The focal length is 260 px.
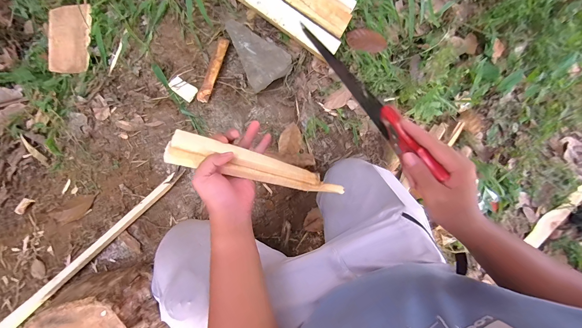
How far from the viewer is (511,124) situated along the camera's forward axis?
1044mm

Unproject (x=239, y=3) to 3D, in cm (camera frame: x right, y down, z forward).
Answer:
(-13.3, -41.5, 68.1)

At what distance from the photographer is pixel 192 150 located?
1.316 feet

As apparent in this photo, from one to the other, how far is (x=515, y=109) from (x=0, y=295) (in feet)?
5.60

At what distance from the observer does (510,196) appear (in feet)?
3.15

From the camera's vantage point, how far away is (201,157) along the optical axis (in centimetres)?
40.7

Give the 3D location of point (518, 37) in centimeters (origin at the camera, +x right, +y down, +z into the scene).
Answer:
(77.9, -43.2, 90.0)

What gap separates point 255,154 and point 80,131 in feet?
1.93

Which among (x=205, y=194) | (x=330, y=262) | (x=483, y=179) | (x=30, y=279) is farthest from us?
(x=483, y=179)

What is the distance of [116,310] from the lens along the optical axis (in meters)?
0.49

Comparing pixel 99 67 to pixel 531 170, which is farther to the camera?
pixel 531 170

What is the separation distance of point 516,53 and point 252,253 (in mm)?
1096

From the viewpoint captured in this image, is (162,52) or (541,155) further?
(541,155)

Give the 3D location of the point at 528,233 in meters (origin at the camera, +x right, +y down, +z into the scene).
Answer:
(1.000, 0.294, 1.106)

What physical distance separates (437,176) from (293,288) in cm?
30.0

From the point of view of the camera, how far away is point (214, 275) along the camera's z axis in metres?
0.38

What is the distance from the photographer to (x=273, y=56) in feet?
2.09

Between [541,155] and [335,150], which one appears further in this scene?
[541,155]

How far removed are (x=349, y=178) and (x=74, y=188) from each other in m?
0.71

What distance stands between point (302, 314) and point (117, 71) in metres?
0.76

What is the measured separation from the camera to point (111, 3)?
688mm

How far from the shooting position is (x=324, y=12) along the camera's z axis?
0.65m

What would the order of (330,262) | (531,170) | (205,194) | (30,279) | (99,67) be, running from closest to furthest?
1. (205,194)
2. (330,262)
3. (30,279)
4. (99,67)
5. (531,170)
